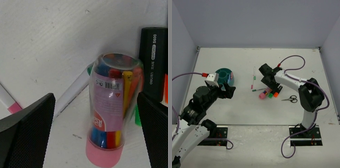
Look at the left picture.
sideways offset of the tube located at (106, 111) from fingertips: 1 centimetre to the right.
forward gap from the jaw tips along the tool axis to the green highlighter located at (152, 62): 3 centimetres.
lateral gap from the gripper to the green highlighter located at (152, 62): 5 centimetres to the right.
